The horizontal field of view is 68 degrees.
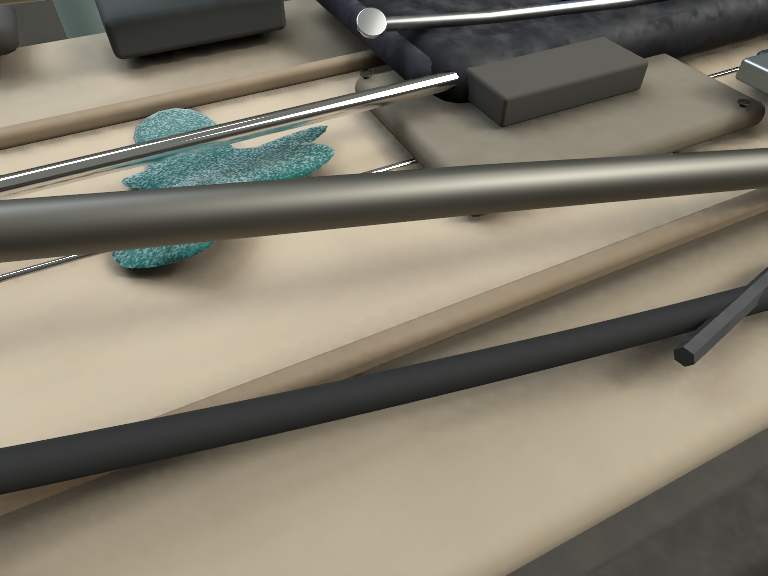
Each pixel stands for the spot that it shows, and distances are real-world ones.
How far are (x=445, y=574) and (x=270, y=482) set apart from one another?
183 millimetres

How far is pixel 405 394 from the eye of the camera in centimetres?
53.5

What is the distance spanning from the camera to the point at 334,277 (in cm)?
70.5

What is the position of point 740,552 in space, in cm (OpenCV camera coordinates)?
(57.7, 42.8, 92.0)

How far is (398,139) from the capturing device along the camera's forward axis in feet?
2.956

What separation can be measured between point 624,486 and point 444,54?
687 mm

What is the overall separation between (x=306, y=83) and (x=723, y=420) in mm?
862

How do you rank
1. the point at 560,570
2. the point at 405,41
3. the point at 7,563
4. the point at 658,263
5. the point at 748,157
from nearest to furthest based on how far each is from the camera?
1. the point at 7,563
2. the point at 748,157
3. the point at 658,263
4. the point at 560,570
5. the point at 405,41

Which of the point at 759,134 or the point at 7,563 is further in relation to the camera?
the point at 759,134

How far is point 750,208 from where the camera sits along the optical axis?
0.759 meters

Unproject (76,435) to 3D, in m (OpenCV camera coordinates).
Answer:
(-0.249, 0.119, 0.459)

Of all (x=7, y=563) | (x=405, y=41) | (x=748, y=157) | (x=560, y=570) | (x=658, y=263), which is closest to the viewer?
(x=7, y=563)

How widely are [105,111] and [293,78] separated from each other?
0.327m

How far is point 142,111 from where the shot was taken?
0.964 m

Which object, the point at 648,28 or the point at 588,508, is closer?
the point at 588,508

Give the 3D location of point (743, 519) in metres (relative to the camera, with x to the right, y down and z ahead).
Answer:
(0.606, 0.390, 0.957)

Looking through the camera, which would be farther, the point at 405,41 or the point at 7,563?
the point at 405,41

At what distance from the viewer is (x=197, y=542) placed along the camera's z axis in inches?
20.15

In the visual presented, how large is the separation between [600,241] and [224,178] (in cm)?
51.9

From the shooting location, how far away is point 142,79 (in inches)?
45.05

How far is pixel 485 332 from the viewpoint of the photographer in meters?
0.681

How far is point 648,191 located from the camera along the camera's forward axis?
63.5 centimetres

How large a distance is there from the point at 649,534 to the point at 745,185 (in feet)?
1.942
